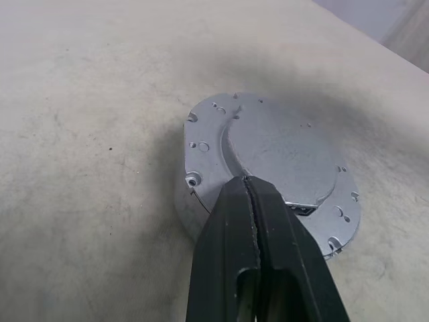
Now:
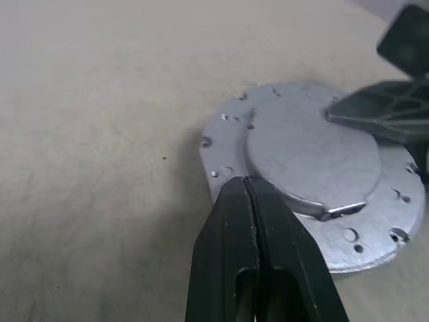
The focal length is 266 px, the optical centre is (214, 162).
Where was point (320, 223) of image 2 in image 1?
hidden
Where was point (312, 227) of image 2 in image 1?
hidden
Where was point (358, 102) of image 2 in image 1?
moved
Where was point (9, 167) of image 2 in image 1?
out of view
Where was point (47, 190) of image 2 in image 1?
out of view
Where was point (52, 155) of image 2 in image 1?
out of view
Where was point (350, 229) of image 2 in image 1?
hidden
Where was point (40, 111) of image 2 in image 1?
out of view
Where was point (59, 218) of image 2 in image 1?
out of view
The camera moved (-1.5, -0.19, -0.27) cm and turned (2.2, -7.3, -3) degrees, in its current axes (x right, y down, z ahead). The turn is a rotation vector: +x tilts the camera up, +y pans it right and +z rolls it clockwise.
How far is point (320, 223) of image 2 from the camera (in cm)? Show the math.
Match in image 1: hidden, so can't triangulate
Depth by eye ≈ 9.8 cm
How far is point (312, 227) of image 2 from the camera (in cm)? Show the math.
Match in image 1: hidden, so can't triangulate
Depth by eye ≈ 9.7 cm
